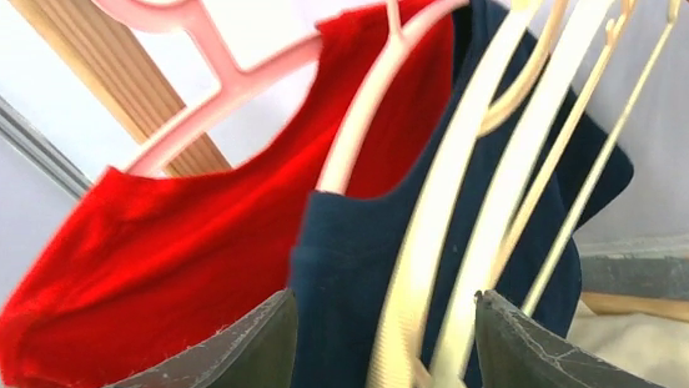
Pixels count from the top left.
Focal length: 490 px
Operator: Drag the red t-shirt seen at column 156, row 262 horizontally toward the nearest side edge of the frame. Which of its sides is at the back, left or right?
A. right
B. left
Robot: A. right
Operator: To tow the red t-shirt seen at column 156, row 262 closer to the centre of the photo, which side of it should the rope be tied to, left or right?
A. right
B. left
Robot: A. right
